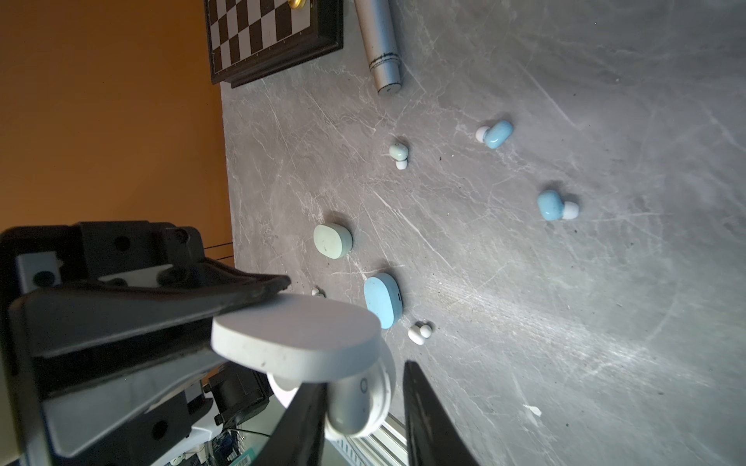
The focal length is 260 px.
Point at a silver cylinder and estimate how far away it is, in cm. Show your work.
Position in the image: (371, 20)
Endpoints: (364, 48), (395, 42)
Size in pixels = √((395 − 364)² + (48 − 42)²) = 32 px
Real size ≈ 3.0 cm
Depth = focal length × real size ÷ size in pixels = 260 × 3.0 ÷ 32 = 24.4 cm
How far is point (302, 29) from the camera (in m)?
0.30
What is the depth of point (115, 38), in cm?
47.7
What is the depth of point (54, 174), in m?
0.46
